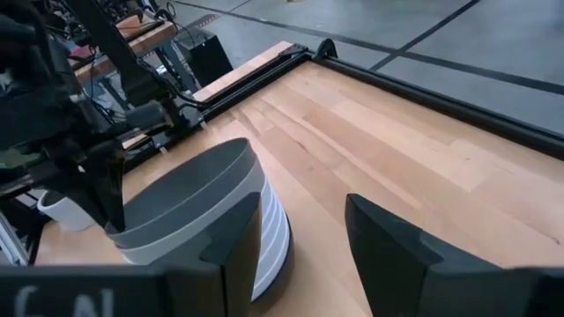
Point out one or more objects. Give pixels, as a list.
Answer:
- grey bowl (190, 190)

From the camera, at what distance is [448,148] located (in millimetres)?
392

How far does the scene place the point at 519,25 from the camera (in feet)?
6.633

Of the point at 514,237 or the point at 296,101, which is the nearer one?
the point at 514,237

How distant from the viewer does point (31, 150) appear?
239 mm

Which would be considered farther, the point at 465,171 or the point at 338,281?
the point at 465,171

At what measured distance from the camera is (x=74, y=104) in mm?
231

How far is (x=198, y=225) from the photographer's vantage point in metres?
0.235

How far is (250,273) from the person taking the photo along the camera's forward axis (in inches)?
3.31

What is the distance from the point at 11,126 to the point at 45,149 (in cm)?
3.5

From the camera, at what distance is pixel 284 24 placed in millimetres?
3742

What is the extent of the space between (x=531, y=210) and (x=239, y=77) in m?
0.693

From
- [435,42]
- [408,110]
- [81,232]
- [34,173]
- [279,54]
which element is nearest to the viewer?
[34,173]

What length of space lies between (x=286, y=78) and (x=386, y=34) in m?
2.305

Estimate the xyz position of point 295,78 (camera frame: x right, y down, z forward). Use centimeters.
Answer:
(2.9, -19.6, 69.1)

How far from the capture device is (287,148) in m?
0.514

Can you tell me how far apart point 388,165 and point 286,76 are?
0.406m

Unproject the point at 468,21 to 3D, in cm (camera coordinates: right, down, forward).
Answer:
(149.2, -111.6, 227.9)
